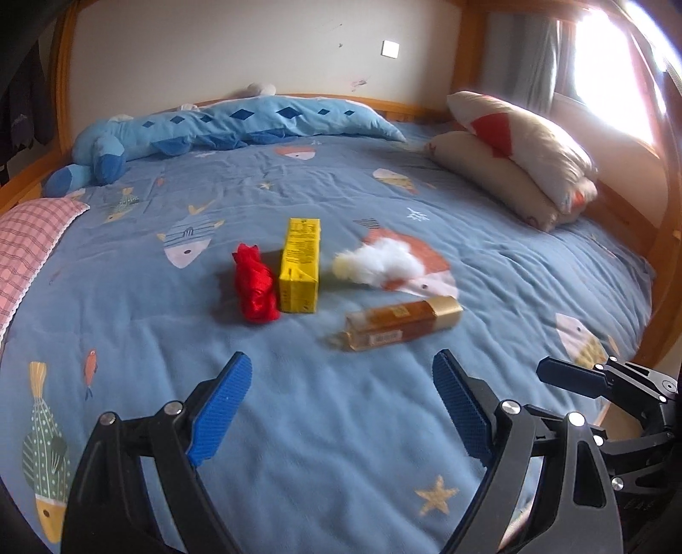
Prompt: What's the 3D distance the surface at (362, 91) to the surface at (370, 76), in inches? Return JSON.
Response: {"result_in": 3.8}

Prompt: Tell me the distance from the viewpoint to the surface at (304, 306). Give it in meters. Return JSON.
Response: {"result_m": 0.271}

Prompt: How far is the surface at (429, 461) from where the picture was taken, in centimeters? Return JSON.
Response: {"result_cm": 17.2}

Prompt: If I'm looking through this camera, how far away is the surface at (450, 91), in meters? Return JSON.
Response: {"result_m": 1.117}

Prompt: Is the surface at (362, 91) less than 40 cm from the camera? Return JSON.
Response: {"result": false}

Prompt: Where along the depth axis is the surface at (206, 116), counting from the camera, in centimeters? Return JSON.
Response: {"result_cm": 70.4}

